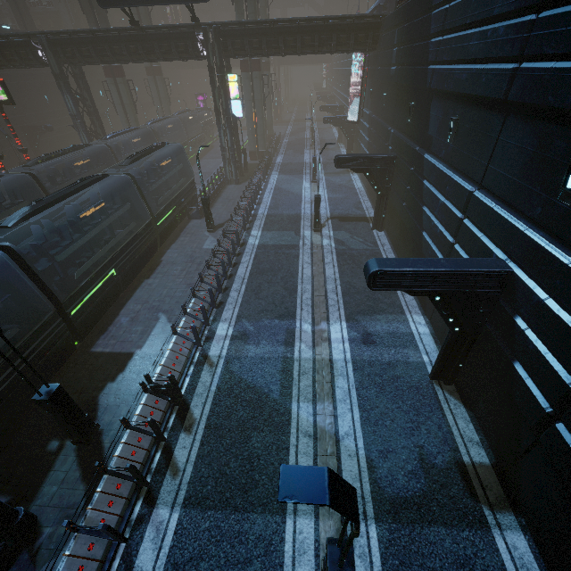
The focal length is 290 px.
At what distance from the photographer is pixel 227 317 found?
528 inches

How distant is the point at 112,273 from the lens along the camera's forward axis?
1405 centimetres

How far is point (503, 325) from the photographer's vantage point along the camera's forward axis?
7617 millimetres

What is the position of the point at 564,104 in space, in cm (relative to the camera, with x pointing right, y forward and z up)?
(576, 589, 373)

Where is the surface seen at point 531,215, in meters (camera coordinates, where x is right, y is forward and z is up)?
(6.02, 7.00, 1.72)

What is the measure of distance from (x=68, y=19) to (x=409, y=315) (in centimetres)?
7844

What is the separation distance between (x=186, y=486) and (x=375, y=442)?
562 cm

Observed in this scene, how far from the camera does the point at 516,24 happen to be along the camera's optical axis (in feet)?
23.9

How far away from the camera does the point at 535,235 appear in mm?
6648

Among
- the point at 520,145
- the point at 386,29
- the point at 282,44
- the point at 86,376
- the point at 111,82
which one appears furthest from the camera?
the point at 111,82

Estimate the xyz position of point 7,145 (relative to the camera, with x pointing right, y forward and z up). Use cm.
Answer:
(-3148, 3234, 1582)

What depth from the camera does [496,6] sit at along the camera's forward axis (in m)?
8.07

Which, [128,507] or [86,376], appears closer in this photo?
[128,507]

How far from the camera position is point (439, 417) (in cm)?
927

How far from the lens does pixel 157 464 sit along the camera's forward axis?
844 cm

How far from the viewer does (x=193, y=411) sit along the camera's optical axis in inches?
383

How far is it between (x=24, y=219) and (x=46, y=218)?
10.1m

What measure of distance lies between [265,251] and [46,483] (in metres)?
13.9

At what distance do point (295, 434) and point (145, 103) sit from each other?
229ft

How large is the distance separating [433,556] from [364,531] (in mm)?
1565

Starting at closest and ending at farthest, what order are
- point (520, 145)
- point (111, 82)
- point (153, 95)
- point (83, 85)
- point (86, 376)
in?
point (520, 145), point (86, 376), point (83, 85), point (111, 82), point (153, 95)

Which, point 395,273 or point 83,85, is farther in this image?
point 83,85

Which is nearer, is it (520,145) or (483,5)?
(520,145)
